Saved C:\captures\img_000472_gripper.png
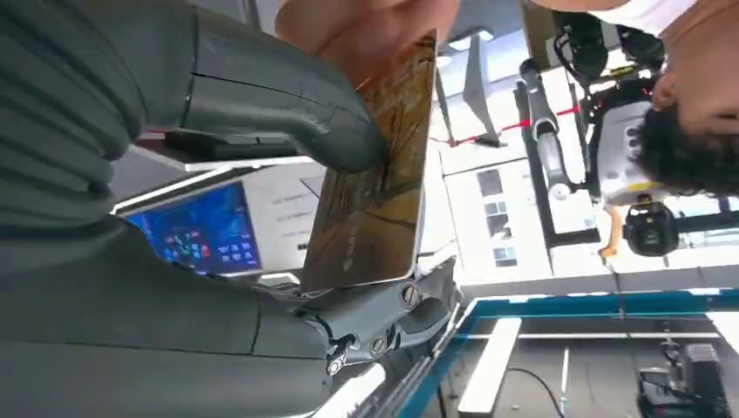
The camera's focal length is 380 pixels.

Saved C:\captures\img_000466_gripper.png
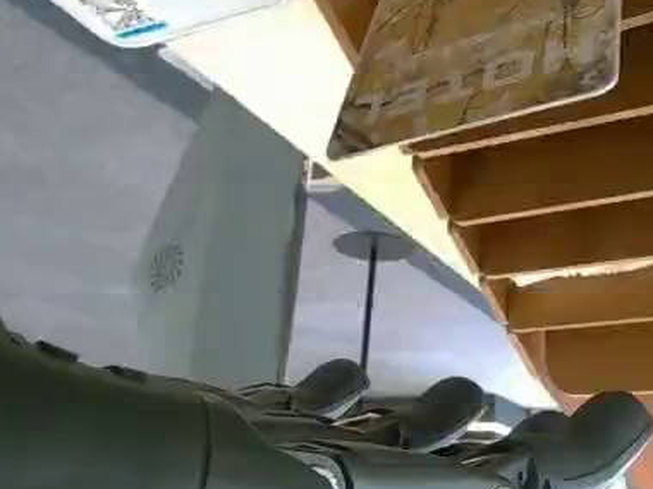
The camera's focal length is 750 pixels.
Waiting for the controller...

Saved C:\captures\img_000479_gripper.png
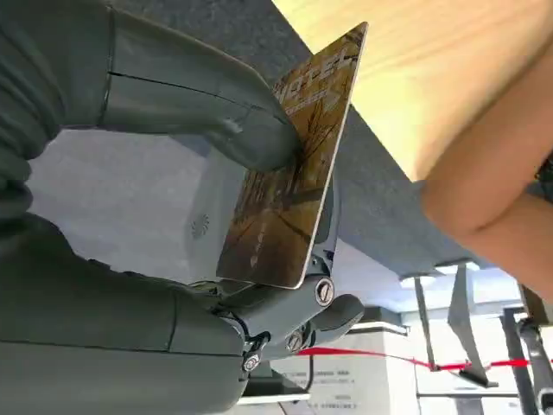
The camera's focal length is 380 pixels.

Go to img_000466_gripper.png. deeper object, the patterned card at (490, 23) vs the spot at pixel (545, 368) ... The spot at pixel (545, 368).
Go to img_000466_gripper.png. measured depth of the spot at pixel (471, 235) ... 0.23 m.
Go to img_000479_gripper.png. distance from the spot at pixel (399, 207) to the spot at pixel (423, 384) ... 4.00 m.
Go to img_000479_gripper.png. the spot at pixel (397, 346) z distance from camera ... 5.35 m.
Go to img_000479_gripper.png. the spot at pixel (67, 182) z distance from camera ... 1.93 m.
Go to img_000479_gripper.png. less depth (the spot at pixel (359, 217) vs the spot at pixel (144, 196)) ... The spot at pixel (144, 196).
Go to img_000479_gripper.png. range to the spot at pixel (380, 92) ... 0.37 m.
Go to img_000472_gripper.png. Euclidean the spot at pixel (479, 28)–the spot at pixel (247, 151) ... 3.12 m.
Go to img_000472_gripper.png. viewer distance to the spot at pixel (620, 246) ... 1.67 m.
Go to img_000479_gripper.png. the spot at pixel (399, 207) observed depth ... 2.44 m.
